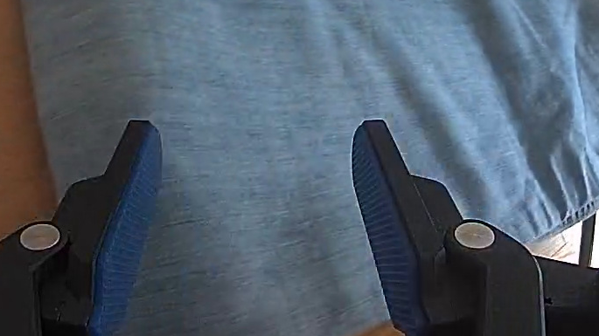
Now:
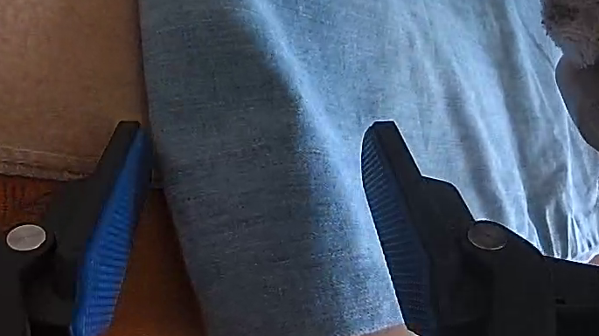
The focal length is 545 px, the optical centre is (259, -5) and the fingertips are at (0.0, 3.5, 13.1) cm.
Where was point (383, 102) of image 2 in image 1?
[314, 109]
